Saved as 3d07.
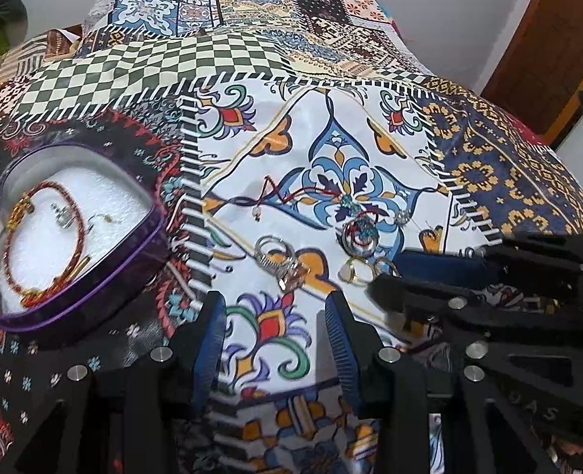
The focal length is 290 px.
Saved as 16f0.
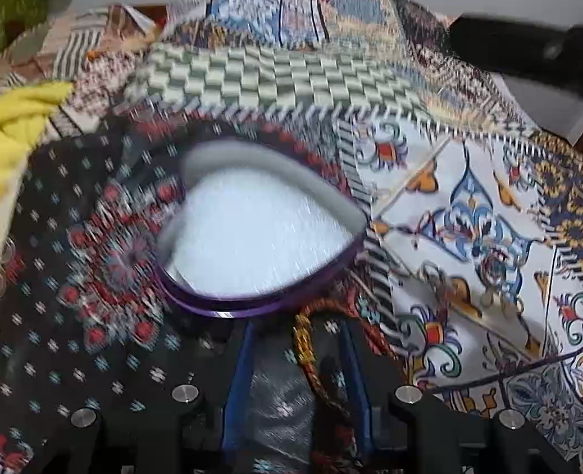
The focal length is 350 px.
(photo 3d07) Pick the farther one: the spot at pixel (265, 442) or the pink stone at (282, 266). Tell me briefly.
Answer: The pink stone at (282, 266) is further.
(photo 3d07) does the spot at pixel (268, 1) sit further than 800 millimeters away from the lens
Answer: no
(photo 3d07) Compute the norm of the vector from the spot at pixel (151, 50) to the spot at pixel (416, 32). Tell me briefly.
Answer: That's roughly 1816 millimeters.
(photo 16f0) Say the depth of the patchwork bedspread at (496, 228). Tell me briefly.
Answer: It's 241 millimeters away.
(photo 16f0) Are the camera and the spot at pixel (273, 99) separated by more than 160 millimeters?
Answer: yes
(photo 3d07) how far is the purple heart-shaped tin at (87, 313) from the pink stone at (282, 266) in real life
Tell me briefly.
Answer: About 95 millimeters apart.
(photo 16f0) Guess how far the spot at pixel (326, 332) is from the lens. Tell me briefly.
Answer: Estimated at 155 millimeters.
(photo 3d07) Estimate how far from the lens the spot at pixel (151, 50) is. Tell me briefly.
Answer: Approximately 213 millimeters.
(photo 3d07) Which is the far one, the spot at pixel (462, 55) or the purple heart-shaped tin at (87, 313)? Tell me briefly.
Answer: The spot at pixel (462, 55) is deeper.
